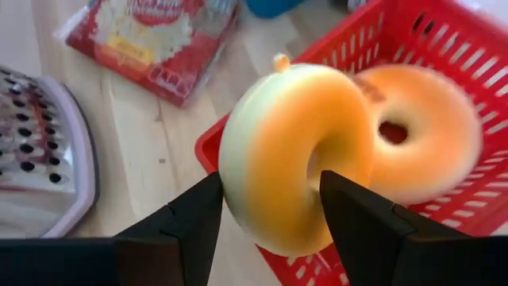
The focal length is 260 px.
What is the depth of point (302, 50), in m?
0.201
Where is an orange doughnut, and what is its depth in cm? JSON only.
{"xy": [417, 143], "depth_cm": 13.4}
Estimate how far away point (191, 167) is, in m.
0.199
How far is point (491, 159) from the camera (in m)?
0.148
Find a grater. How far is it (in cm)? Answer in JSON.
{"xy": [40, 151], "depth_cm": 17.4}
